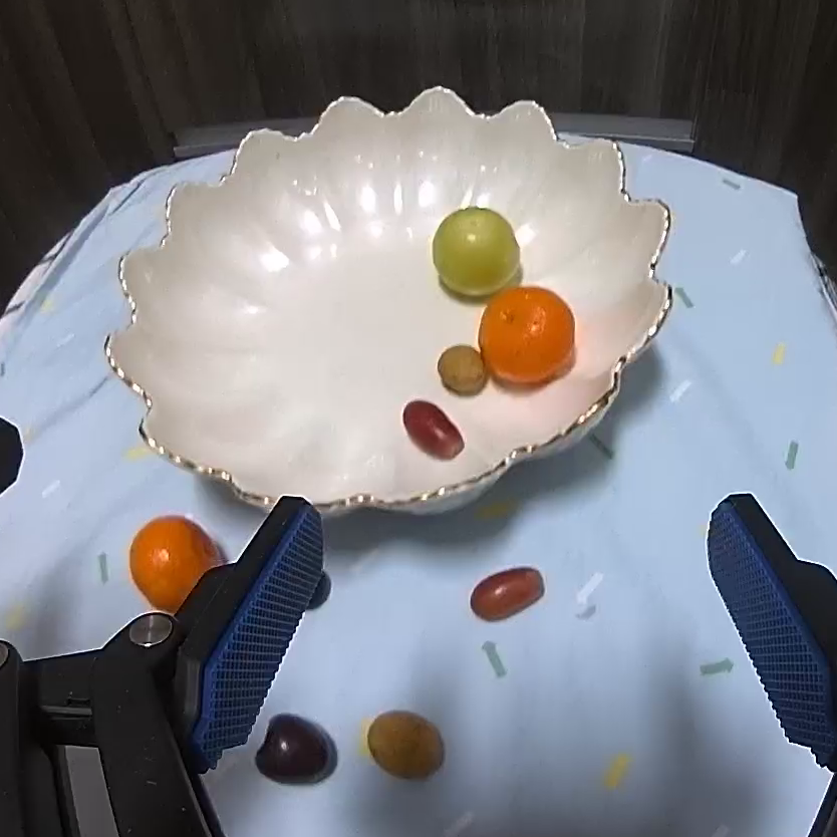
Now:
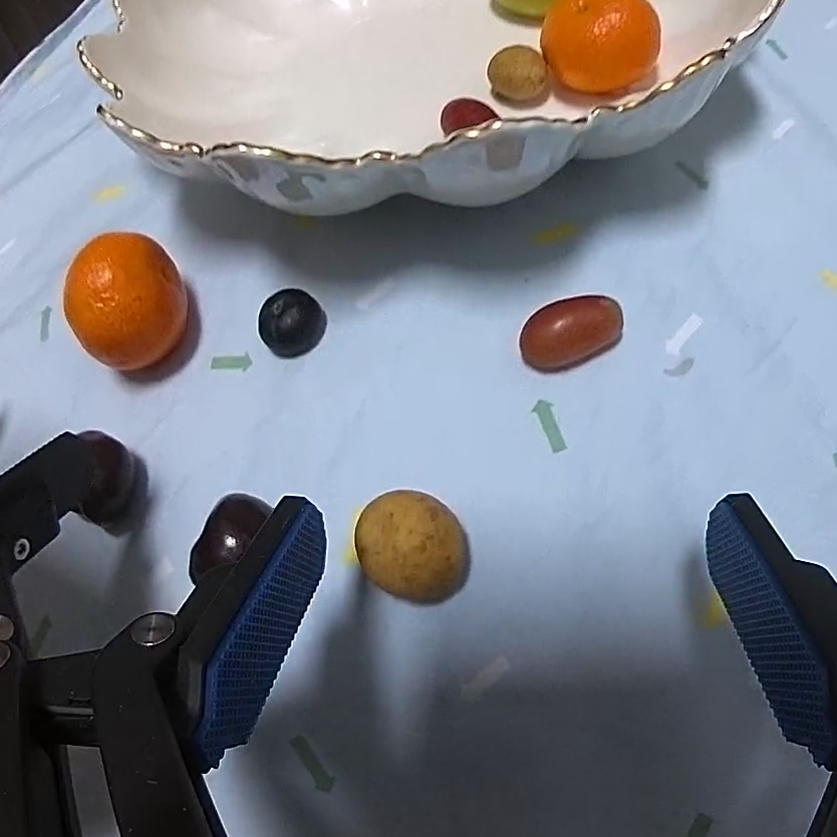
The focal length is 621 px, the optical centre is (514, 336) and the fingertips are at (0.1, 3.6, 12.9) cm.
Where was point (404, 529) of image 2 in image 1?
[399, 739]
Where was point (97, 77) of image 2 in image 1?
[127, 384]
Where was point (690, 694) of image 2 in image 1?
[600, 833]
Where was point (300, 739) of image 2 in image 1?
out of view
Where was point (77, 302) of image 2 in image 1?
[145, 576]
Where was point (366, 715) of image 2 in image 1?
out of view
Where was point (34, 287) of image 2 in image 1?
[86, 533]
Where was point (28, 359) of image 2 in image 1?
[92, 593]
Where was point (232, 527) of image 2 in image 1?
[283, 740]
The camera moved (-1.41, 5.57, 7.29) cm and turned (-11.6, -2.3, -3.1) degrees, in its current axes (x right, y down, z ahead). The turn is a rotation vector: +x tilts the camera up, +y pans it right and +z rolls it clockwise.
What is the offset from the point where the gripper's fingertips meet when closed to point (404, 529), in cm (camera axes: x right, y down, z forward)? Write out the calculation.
Match in image 1: (399, 739)
Lens distortion: too large to triangulate
Depth ≈ 13.6 cm
Right of the camera ≈ -2.5 cm
Down from the camera ≈ 4.4 cm
From the fingertips = (right, down, depth) − fingertips = (-2.5, 4.4, 13.6) − (0.1, 3.6, 12.9) = (-2.6, 0.8, 0.7) cm
Would the fingertips close on that exact spot? maybe
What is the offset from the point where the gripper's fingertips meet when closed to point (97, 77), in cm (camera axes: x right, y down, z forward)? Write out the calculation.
Match in image 1: (127, 384)
Lens distortion: too large to triangulate
Depth ≈ 17.2 cm
Right of the camera ≈ -15.0 cm
Down from the camera ≈ -9.4 cm
From the fingertips = (right, down, depth) − fingertips = (-15.0, -9.4, 17.2) − (0.1, 3.6, 12.9) = (-15.1, -13.0, 4.3) cm
Would the fingertips close on that exact spot? no
